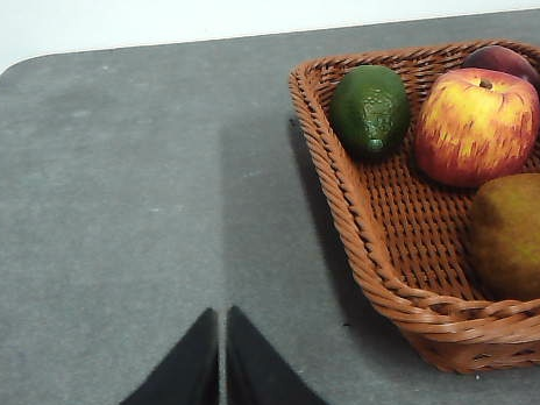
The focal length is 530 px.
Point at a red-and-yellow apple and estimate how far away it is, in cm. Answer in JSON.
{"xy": [478, 116], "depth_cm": 30.3}
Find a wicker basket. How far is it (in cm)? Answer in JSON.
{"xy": [402, 224], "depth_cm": 31.9}
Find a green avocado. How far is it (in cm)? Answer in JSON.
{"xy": [370, 113], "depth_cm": 35.5}
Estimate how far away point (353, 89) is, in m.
0.372
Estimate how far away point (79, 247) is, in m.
0.345
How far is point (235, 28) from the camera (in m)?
0.698
